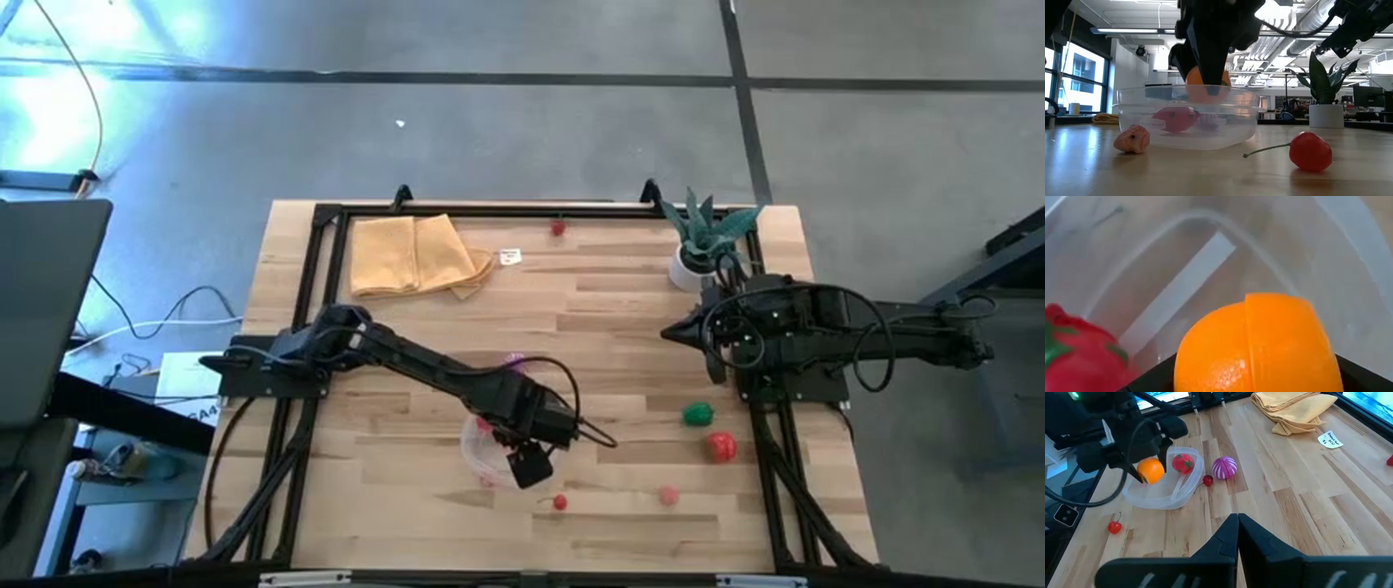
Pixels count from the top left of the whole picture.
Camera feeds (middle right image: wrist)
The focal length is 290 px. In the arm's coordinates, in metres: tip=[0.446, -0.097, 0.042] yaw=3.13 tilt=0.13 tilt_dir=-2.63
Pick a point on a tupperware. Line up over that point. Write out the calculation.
Tupperware: pixel (1373, 269)
Where the gripper would land: (1260, 365)
Gap right in the image ≈ 0.073 m
Gap up in the image ≈ 0.029 m
Image right, in the arm's axes = (cos(yaw), sin(yaw)) = (cos(3.13), sin(3.13)) = (-1.000, 0.012)
Image up, in the arm's axes = (-sin(yaw), cos(yaw)) = (-0.012, -1.000)
Move = gap right × image right + gap up × image up = 0.073 × (-1.000, 0.012) + 0.029 × (-0.012, -1.000) = (-0.073, -0.028) m
Goal = tip + move = (0.446, -0.097) + (-0.073, -0.028) = (0.373, -0.125) m
Distance to move = √((-0.073)² + (-0.028)²) = 0.078 m
Lined up already (within 0.02 m)? 0.078 ≥ 0.02, so no
